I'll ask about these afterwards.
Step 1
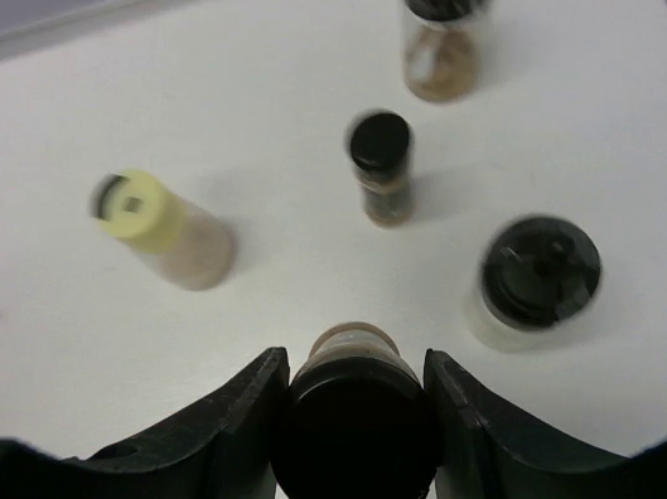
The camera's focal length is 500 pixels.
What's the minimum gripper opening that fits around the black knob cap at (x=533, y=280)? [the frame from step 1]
65 mm

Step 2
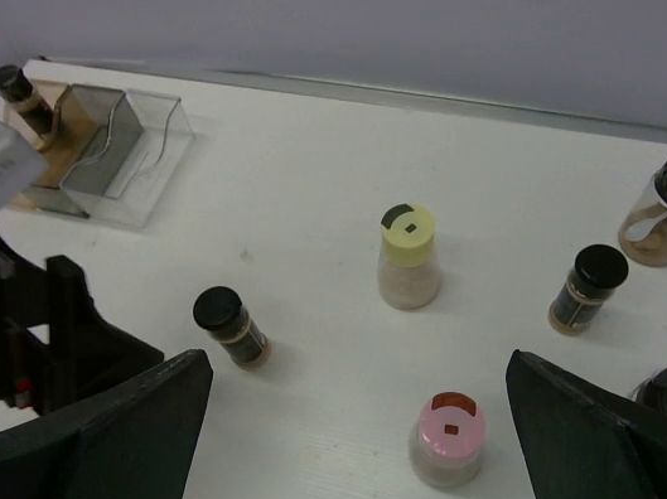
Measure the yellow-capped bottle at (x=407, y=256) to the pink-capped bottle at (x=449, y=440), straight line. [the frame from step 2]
158 mm

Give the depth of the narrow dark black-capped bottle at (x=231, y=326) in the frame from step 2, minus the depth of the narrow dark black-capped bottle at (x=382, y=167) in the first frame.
108 mm

